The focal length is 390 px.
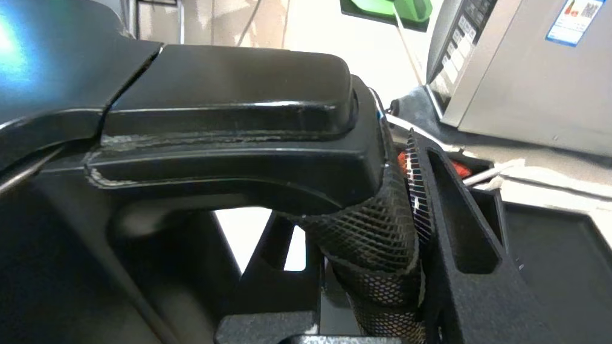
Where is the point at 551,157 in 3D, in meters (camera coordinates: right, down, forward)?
(0.375, -0.021, 0.563)

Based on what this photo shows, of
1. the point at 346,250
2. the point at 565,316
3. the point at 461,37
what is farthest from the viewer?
the point at 461,37

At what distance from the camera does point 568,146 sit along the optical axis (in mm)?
556

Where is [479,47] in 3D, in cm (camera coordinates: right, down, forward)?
(21.5, -15.4, 46.3)

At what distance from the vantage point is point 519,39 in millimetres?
449

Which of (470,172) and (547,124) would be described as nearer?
(470,172)

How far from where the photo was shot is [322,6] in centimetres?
89.3

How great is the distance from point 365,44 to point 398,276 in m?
0.772

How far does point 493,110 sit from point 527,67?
0.234 ft

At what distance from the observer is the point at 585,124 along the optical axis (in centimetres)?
52.9

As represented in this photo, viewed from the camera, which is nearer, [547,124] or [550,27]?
[550,27]

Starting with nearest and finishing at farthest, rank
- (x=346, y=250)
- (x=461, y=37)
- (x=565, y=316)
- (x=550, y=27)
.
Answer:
(x=346, y=250) < (x=565, y=316) < (x=550, y=27) < (x=461, y=37)

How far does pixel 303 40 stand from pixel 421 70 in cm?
24.2

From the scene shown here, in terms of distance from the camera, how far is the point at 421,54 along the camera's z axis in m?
0.716

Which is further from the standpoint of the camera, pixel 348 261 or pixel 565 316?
pixel 565 316

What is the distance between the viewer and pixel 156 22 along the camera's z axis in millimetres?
1358

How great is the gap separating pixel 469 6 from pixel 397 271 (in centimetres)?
52.3

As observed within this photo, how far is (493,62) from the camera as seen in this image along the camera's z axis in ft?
1.550

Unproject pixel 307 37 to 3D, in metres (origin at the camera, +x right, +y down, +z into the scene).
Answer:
(0.005, -0.268, 0.771)

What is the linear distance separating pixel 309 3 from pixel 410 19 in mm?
234

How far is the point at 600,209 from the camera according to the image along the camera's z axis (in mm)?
493

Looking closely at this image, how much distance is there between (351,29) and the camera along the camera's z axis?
82.8 cm

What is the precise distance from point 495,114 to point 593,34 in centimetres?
14.7
